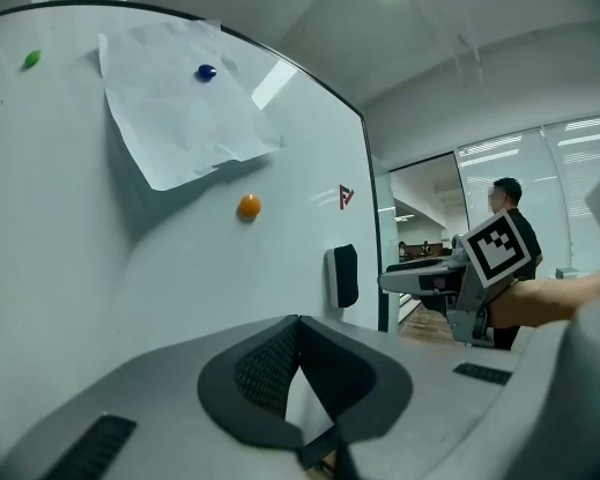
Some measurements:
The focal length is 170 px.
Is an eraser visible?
yes
